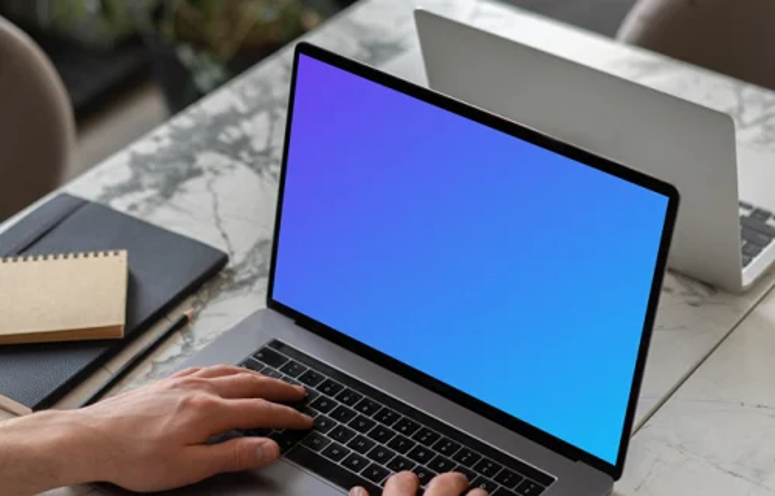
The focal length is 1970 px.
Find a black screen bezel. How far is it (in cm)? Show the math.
Position in the image: (527, 138)
Endpoints: (295, 51), (633, 420)
Apparent span = sqrt((633 - 295)^2 + (420 - 51)^2) = 500 px
Real span ≈ 38.5 cm
Distance from the camera = focal length * real span / apparent span = 1970 * 38.5 / 500 = 151.7 cm
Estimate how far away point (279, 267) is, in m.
1.633
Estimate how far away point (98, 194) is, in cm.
182.6
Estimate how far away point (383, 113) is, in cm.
153.6
